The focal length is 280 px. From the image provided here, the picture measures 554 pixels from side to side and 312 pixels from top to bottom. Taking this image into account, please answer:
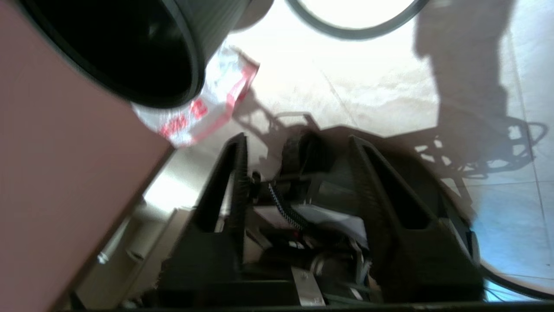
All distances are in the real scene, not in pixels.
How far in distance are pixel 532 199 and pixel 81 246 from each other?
3.791 ft

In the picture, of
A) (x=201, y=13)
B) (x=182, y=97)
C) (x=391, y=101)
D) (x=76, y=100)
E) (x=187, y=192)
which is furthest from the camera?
(x=187, y=192)

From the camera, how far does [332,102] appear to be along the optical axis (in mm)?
651

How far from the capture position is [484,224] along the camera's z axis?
0.805 m

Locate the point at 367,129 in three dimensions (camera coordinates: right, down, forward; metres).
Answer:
(0.216, -0.066, 0.677)

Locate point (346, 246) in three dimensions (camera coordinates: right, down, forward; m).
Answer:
(0.147, 0.191, 0.597)

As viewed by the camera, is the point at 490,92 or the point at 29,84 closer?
the point at 490,92

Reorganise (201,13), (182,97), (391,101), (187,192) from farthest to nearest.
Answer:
1. (187,192)
2. (391,101)
3. (182,97)
4. (201,13)

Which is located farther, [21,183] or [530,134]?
[21,183]

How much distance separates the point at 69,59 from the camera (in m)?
0.403

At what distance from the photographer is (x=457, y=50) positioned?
46.6cm

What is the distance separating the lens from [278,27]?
1.821ft

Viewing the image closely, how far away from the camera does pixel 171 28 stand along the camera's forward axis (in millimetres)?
482

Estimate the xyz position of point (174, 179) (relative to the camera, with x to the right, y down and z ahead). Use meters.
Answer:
(-0.514, 0.112, 1.383)

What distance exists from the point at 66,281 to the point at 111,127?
0.430 m

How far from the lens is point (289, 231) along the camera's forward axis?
668mm

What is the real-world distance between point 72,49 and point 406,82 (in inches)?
22.47

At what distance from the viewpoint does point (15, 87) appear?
2.264 ft

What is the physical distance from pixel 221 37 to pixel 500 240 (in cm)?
97.6

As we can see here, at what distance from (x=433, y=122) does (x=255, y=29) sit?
424 millimetres

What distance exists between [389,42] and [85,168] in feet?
2.705

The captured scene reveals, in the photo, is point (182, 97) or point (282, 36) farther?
point (282, 36)

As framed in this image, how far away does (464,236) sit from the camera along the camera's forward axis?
71.5cm
